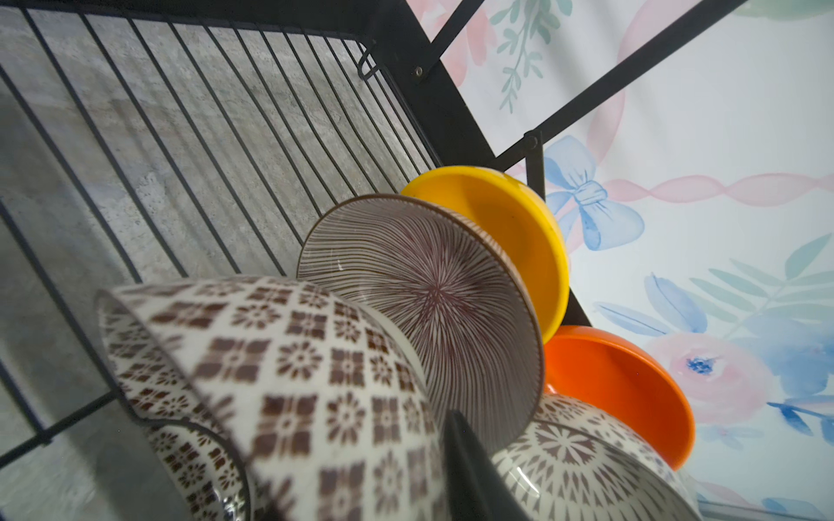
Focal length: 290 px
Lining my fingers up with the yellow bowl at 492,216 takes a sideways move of 5.0cm right.
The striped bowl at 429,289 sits 7.3cm from the gripper's fingertips.
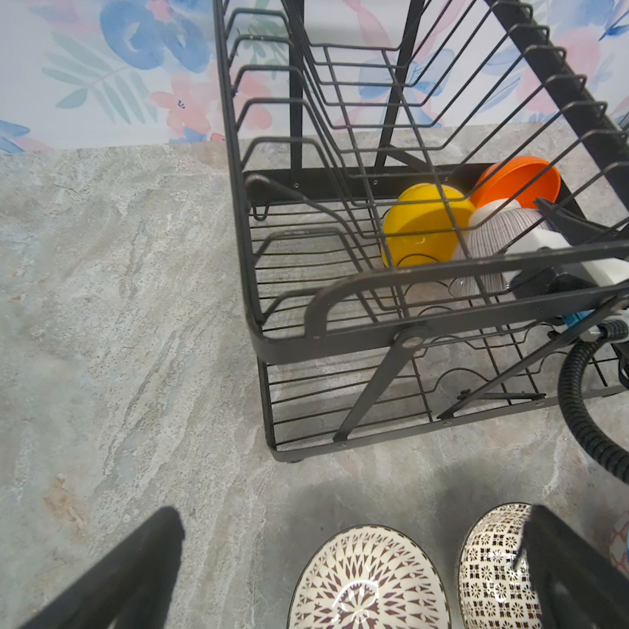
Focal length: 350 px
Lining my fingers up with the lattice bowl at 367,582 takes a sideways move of 1.4cm right.
